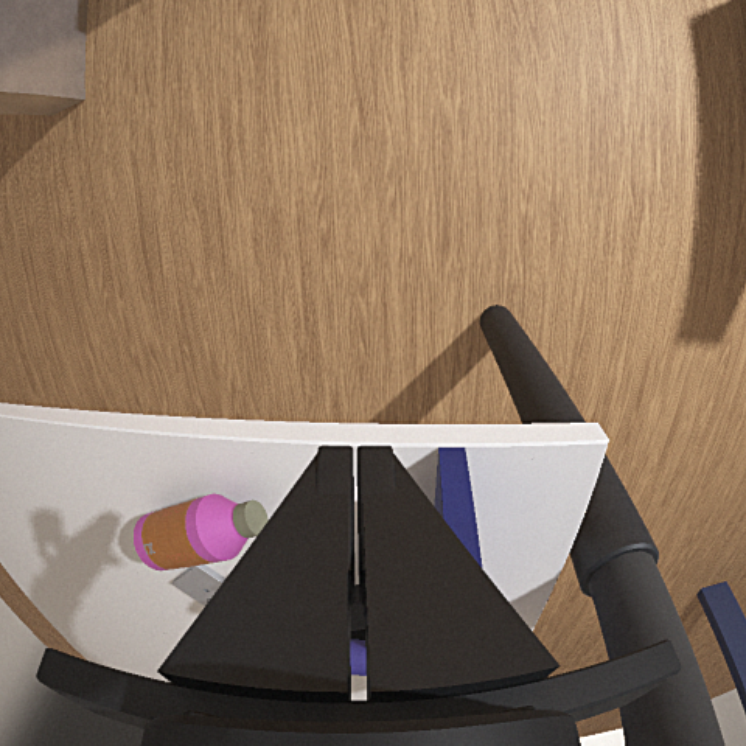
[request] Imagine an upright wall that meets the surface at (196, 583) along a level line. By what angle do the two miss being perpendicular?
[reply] 1°
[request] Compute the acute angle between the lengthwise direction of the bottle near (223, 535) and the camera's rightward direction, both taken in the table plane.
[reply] 27°
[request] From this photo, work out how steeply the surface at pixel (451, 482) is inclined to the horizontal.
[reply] 90°
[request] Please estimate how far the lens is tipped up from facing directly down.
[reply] 26°
